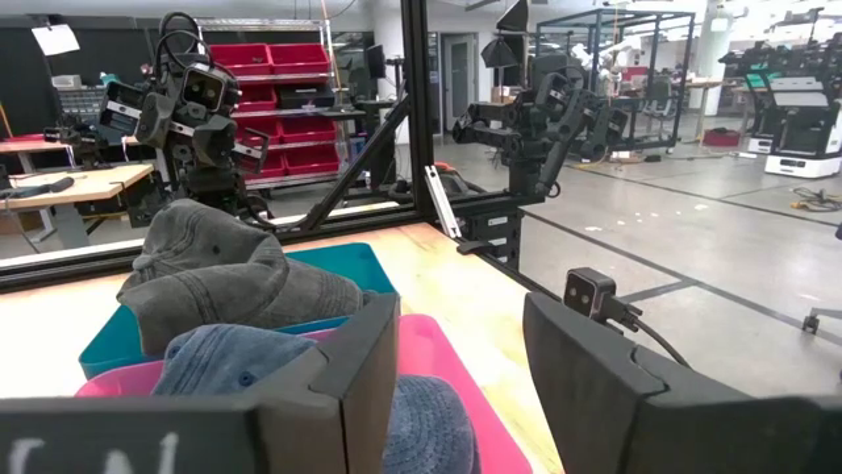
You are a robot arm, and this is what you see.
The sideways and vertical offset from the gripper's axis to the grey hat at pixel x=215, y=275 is 18.0 centimetres to the left and 8.8 centimetres down.
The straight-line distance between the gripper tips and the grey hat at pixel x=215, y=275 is 29.4 centimetres.
